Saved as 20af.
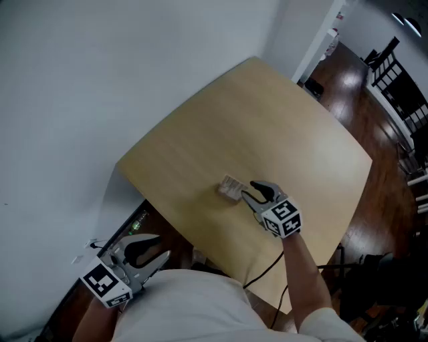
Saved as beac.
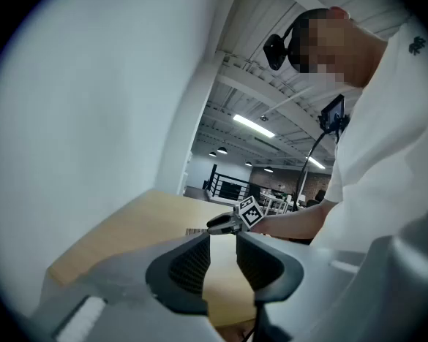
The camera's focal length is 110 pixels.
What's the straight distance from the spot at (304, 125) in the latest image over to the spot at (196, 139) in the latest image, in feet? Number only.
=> 11.2
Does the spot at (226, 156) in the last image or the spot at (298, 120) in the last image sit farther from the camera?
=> spot at (226, 156) in the last image
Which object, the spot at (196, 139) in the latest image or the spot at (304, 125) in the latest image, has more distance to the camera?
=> spot at (196, 139) in the latest image
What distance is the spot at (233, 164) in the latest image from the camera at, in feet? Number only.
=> 13.8
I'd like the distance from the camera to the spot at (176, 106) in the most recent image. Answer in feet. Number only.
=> 3.4
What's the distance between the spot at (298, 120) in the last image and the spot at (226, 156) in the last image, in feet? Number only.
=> 8.9
